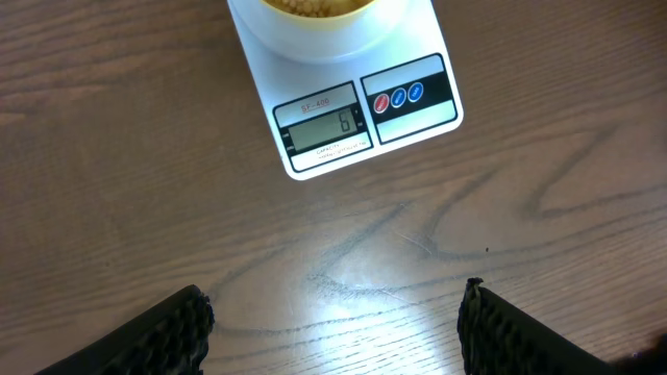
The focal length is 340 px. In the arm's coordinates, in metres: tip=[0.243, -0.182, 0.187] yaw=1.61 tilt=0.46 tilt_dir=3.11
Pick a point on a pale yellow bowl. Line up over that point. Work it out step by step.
Pale yellow bowl: pixel (327, 24)
Spot straight below the gripper: (326, 227)
Gap right in the image ≈ -0.001 m
Gap up in the image ≈ 0.138 m
Image right, in the arm's axes = (cos(yaw), sin(yaw)) = (cos(1.61), sin(1.61)) = (-0.039, 0.999)
Image up, in the arm's axes = (-sin(yaw), cos(yaw)) = (-0.999, -0.039)
Move = gap right × image right + gap up × image up = -0.001 × (-0.039, 0.999) + 0.138 × (-0.999, -0.039) = (-0.138, -0.006) m
Target = tip + move = (0.243, -0.182) + (-0.138, -0.006) = (0.105, -0.188) m
Distance to move = √((-0.138)² + (-0.006)²) = 0.138 m
Lined up before the move (within 0.02 m)? 0.138 ≥ 0.02, so no
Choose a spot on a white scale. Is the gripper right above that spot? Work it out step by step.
White scale: pixel (360, 97)
Spot straight below the gripper: (326, 227)
Gap right in the image ≈ 0.025 m
Gap up in the image ≈ 0.105 m
Image right, in the arm's axes = (cos(yaw), sin(yaw)) = (cos(1.61), sin(1.61)) = (-0.039, 0.999)
Image up, in the arm's axes = (-sin(yaw), cos(yaw)) = (-0.999, -0.039)
Move = gap right × image right + gap up × image up = 0.025 × (-0.039, 0.999) + 0.105 × (-0.999, -0.039) = (-0.106, 0.021) m
Target = tip + move = (0.243, -0.182) + (-0.106, 0.021) = (0.137, -0.161) m
Distance to move = √((-0.106)² + 0.021²) = 0.108 m
Lined up (within 0.02 m)? 0.108 ≥ 0.02, so no
